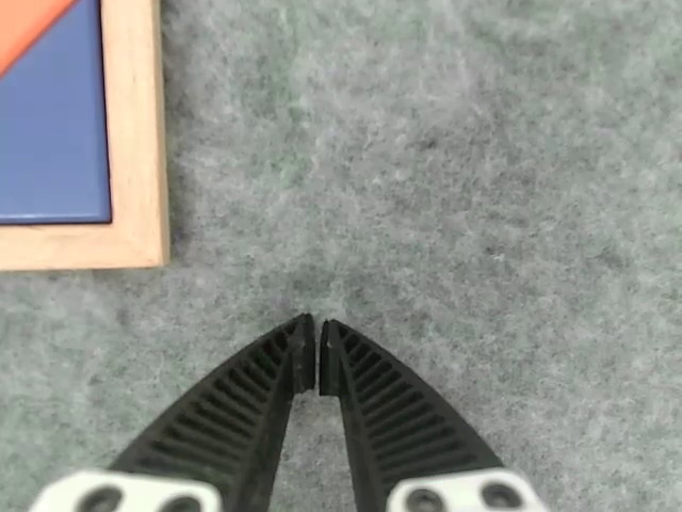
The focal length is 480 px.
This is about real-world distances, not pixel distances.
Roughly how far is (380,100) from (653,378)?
11.3 centimetres

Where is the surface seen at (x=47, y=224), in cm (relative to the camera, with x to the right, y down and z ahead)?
(-6.4, -0.6, 10.9)

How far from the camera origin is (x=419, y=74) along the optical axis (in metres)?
0.121

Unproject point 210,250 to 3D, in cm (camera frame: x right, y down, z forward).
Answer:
(-3.1, 0.0, 11.8)

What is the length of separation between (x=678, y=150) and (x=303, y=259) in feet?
0.356

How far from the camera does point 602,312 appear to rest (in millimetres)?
137

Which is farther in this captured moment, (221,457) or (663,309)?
(663,309)

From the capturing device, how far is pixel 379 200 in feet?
0.404

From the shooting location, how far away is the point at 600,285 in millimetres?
136

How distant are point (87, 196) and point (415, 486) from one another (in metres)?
0.090

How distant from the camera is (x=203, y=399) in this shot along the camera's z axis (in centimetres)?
9.4

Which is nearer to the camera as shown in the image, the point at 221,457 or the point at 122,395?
the point at 221,457

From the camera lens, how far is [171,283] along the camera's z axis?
0.385 feet

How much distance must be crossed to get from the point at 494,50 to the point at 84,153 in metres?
0.101

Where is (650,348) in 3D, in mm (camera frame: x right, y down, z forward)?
(91, 28, 140)

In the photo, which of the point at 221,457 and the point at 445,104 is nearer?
the point at 221,457

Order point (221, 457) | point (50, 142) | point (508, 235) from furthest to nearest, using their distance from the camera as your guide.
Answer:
point (508, 235)
point (50, 142)
point (221, 457)

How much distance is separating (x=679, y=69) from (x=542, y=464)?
0.381 ft

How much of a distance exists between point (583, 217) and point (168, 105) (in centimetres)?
11.1

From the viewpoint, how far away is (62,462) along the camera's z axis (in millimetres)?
119

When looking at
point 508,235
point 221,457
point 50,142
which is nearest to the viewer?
point 221,457

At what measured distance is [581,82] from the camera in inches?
5.03

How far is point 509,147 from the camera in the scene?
0.127 m
